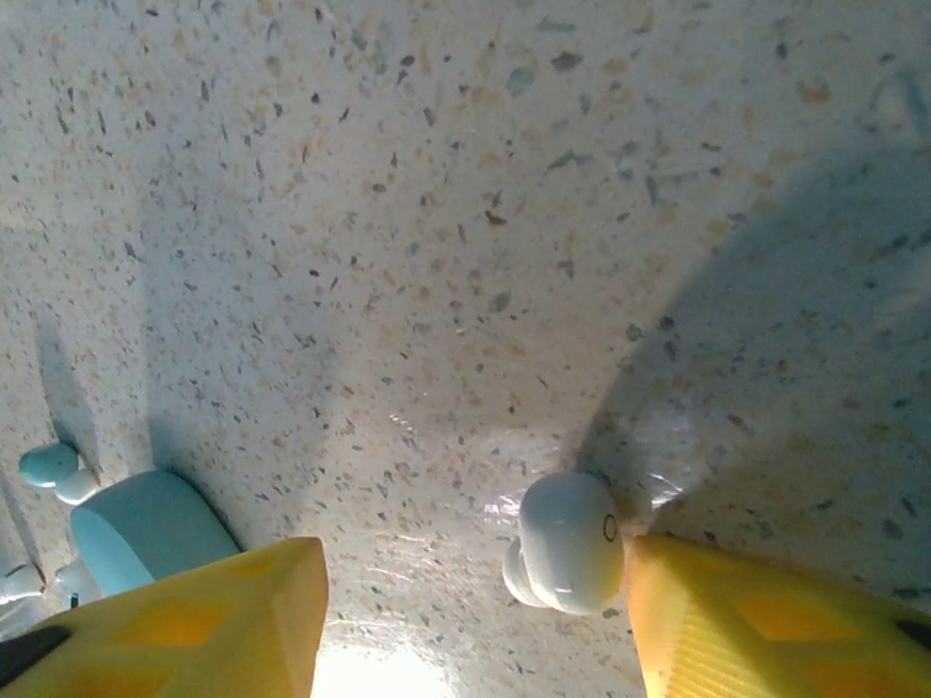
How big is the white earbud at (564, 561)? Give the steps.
Real size: about 1.9 cm
Edges: (554, 609), (584, 474)
Apparent size = sqrt((584 - 554)^2 + (609 - 474)^2) = 138 px
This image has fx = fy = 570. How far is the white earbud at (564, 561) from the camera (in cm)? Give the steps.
Depth = focal length * real size / apparent size = 570 * 1.9 / 138 = 7.8 cm
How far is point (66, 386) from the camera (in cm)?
18.4
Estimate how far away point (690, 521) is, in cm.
8.5
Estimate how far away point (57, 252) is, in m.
0.15
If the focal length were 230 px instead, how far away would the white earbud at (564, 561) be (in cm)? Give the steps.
Depth = focal length * real size / apparent size = 230 * 1.9 / 138 = 3.2 cm
